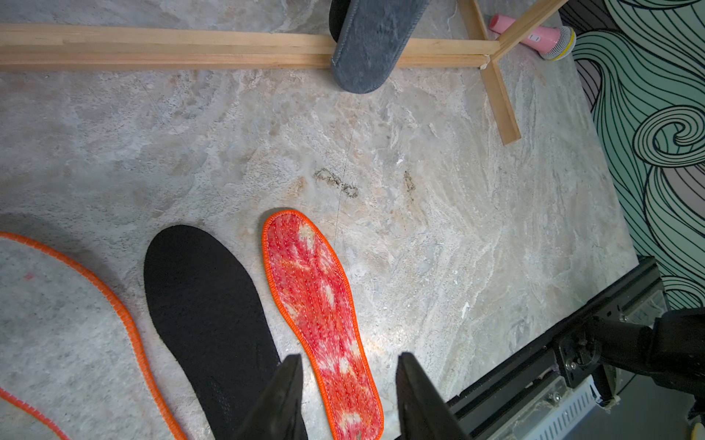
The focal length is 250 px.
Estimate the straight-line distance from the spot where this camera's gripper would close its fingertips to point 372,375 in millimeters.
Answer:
205

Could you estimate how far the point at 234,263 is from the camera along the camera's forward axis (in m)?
0.23

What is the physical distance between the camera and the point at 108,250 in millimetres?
200

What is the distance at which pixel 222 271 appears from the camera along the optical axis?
22.5 centimetres

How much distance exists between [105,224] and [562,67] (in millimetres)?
792

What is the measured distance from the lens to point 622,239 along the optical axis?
509 mm

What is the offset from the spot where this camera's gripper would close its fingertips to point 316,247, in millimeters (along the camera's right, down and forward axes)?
(-33, -28, 164)

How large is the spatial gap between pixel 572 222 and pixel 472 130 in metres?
0.26

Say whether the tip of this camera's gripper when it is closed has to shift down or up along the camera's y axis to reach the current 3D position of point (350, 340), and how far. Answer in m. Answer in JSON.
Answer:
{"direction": "down", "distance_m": 0.063}

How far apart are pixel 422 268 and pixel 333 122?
0.20m

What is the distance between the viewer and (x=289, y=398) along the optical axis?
74mm

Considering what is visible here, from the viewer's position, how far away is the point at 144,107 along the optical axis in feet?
0.74

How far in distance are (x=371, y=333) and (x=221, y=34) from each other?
1.038ft

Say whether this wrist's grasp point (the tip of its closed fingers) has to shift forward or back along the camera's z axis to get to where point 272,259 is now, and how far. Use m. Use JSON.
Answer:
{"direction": "forward", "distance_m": 0.146}

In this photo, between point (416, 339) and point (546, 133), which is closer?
point (416, 339)

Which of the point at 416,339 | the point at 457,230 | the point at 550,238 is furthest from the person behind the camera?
the point at 550,238

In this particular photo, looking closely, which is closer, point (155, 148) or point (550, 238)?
point (155, 148)

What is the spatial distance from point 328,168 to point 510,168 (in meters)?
0.32

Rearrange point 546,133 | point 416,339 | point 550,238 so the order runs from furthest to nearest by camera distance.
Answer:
point 546,133, point 550,238, point 416,339

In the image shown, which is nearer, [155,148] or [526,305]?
[155,148]

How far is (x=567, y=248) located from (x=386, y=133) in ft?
1.27

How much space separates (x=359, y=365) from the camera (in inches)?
10.12

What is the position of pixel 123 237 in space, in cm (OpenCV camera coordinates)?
(-18.7, 1.0, 20.5)

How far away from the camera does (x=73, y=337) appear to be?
18.4 cm

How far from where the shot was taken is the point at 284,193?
0.26 meters

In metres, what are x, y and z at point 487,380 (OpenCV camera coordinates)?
(0.184, 0.193, 0.324)

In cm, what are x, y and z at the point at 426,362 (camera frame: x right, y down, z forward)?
(9.5, 15.5, 29.6)
